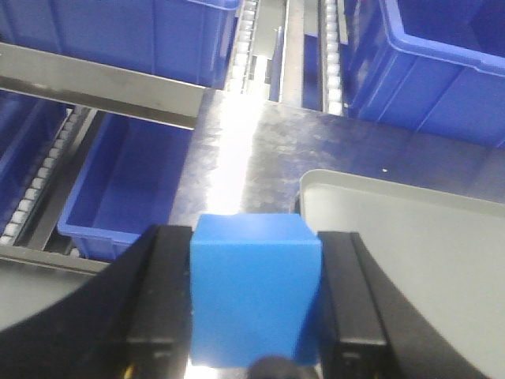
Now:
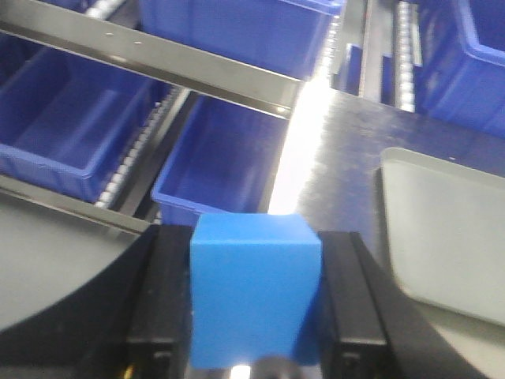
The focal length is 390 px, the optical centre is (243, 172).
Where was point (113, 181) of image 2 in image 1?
[20, 209]
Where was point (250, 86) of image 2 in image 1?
[150, 97]
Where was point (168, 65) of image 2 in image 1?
[44, 79]
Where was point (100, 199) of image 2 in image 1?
[5, 233]
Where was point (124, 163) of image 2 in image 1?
[32, 190]
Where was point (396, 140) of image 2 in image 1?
[320, 155]
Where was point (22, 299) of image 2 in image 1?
out of view
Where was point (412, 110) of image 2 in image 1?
[339, 111]
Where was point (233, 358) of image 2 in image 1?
moved
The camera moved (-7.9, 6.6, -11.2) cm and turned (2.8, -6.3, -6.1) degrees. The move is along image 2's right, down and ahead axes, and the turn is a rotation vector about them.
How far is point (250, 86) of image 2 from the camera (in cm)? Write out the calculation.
In image 1: (150, 97)
Lens distortion: small
Corrected for the turn = (150, 97) rotated by (-2.8, 6.3, 6.1) degrees = (202, 111)
Disparity in x = 202 − 250 = -48 px
Pixels from centre = 202 − 243 = -41 px
Depth = (focal length × move right − pixels from centre × move ahead) ÷ disparity = (390 × (-7.9) − (-41) × (-11.2)) ÷ (-48) = (-3081 − 459.2) ÷ (-48) = -3540.2 ÷ (-48) = 73.8 cm
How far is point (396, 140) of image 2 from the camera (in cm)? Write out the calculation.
In image 1: (320, 155)
Lens distortion: small
Corrected for the turn = (320, 155) rotated by (-2.8, 6.3, 6.1) degrees = (366, 185)
Disparity in y = 185 − 140 = 45 px
Pixels from centre = 185 − 172 = 13 px
Depth = (focal length × move down − pixels from centre × move ahead) ÷ disparity = (390 × 6.6 − 13 × (-11.2)) ÷ 45 = (2574 − (-145.6)) ÷ 45 = 2719.6 ÷ 45 = 60.4 cm
